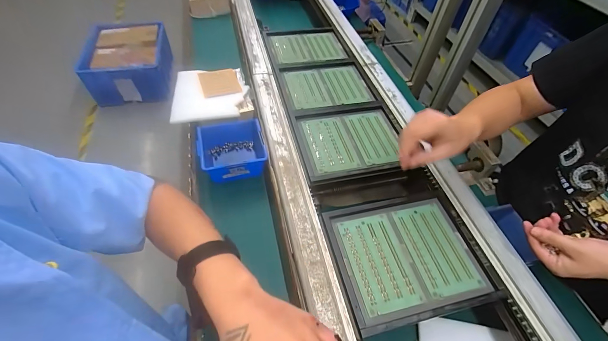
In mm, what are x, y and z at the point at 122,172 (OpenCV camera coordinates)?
(-223, 2, 347)

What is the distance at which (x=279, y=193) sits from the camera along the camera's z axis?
0.479 metres

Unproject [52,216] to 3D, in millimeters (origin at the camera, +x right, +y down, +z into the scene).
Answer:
(-220, 40, 246)

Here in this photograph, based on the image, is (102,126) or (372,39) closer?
(372,39)

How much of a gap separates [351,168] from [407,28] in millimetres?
2432

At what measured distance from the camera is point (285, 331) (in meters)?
0.258

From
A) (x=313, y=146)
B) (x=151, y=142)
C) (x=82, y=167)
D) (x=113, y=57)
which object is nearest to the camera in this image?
(x=82, y=167)

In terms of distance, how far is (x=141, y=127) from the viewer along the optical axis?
1.648 metres

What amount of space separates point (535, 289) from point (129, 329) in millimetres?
518

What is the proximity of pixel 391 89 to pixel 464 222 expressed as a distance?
1.125 ft

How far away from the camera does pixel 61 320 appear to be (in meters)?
0.215

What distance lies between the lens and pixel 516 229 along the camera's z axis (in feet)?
1.817

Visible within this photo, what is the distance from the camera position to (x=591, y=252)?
408 mm

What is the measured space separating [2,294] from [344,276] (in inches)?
13.54

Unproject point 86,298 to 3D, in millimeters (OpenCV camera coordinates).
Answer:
(-175, 104, 228)

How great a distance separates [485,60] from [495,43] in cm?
13.5

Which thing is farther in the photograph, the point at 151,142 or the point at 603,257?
the point at 151,142

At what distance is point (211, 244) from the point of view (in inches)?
13.22

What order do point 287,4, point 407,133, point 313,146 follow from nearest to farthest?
point 407,133
point 313,146
point 287,4

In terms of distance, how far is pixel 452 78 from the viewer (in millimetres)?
731

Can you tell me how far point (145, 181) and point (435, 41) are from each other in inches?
31.07

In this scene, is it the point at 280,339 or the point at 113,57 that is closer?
the point at 280,339

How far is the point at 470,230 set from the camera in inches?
17.73
